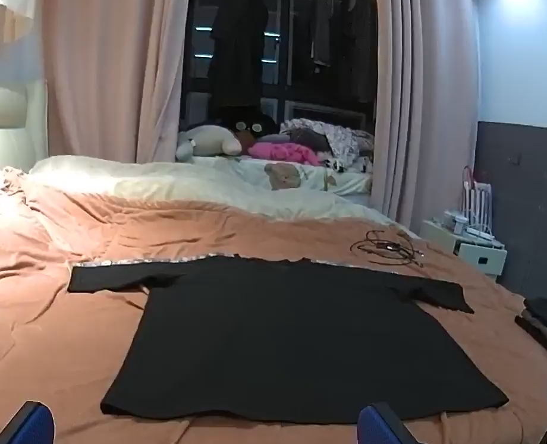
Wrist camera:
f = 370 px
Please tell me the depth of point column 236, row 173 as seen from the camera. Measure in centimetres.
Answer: ~192.8 cm
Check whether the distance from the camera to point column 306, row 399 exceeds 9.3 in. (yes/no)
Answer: Yes
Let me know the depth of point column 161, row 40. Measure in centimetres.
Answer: ~153.6 cm
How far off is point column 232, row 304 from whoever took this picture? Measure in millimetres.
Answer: ~642 mm
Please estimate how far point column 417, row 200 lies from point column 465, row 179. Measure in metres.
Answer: ~0.356 m
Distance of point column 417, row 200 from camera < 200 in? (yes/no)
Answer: Yes
